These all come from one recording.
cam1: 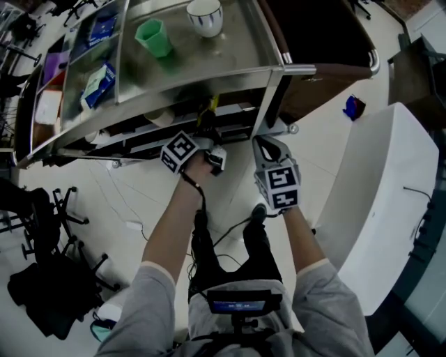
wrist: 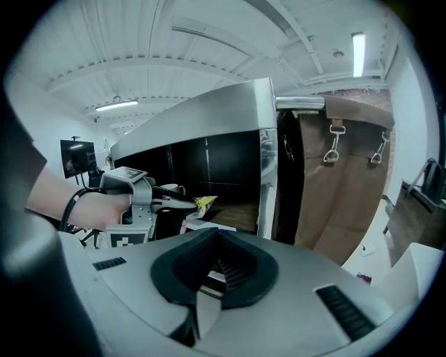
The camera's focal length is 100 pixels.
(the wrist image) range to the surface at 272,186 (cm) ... 15
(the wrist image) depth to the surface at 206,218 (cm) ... 32
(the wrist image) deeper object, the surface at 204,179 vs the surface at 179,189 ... surface at 204,179
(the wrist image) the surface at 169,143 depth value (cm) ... 21
